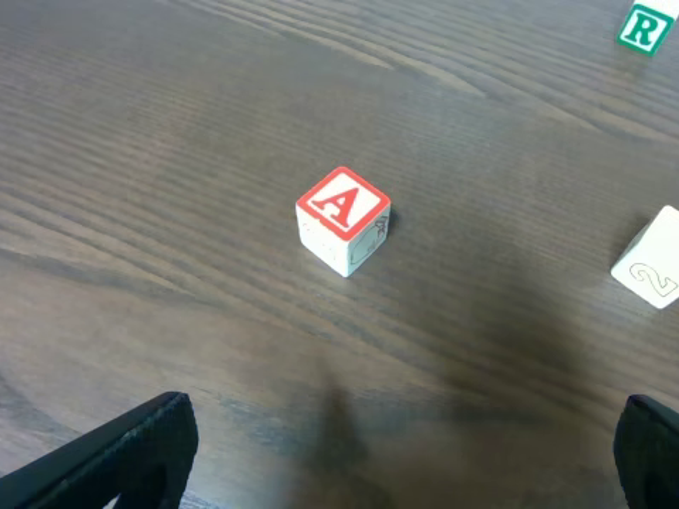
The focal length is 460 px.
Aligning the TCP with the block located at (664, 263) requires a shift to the right.
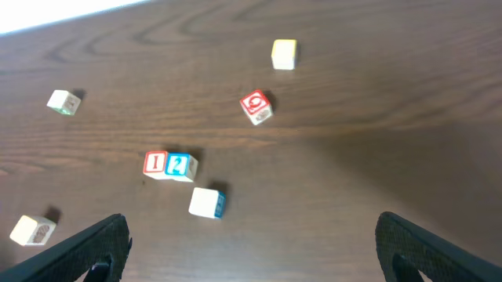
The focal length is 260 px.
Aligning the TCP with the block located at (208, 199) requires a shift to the left.
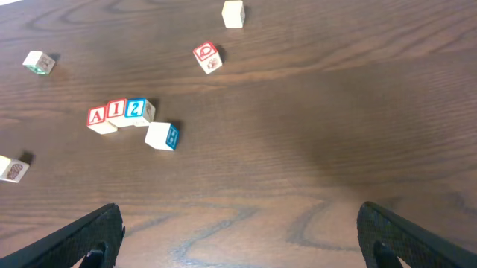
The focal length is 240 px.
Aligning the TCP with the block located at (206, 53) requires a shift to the left.
